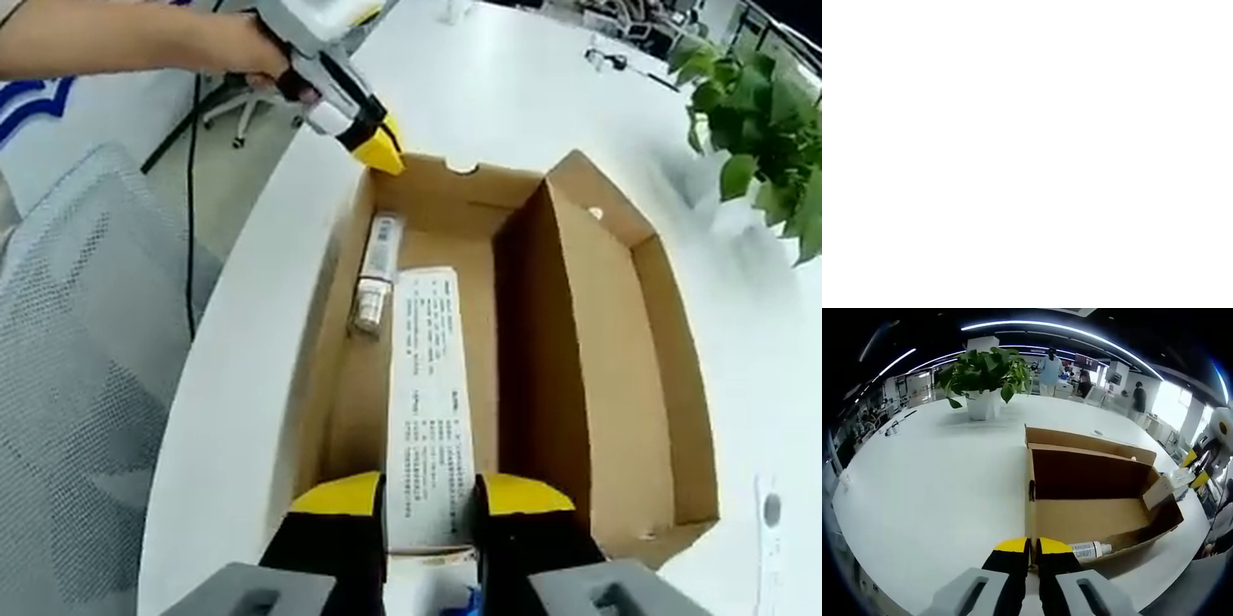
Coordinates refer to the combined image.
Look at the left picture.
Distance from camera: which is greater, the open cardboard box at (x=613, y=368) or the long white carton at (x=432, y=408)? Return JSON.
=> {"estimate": "open cardboard box"}
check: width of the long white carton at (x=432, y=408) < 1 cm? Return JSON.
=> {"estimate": false}
